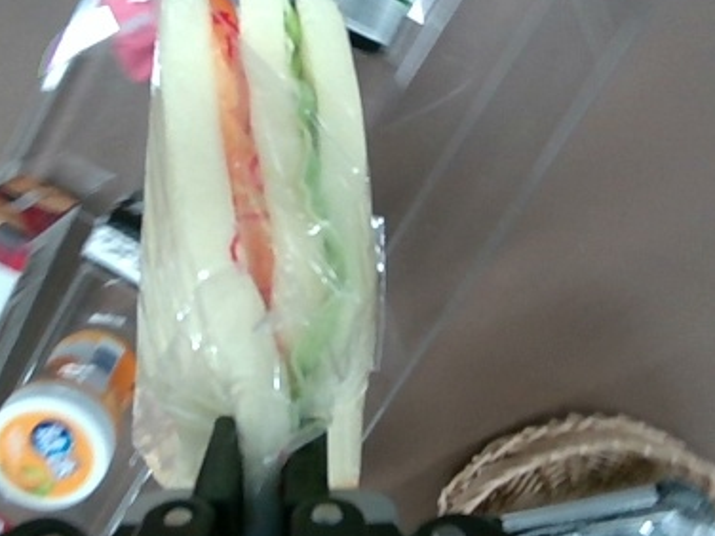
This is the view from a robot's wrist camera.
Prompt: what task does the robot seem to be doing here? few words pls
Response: picking up a wrapped sandwich

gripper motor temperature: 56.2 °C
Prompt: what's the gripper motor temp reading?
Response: The gripper motor is reading 56.2 °C.

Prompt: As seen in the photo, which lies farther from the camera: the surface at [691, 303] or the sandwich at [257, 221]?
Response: surface at [691, 303]

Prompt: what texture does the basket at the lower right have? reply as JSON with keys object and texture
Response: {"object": "basket", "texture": "woven"}

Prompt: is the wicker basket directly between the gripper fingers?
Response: No, the basket is off to the lower right of the gripper.

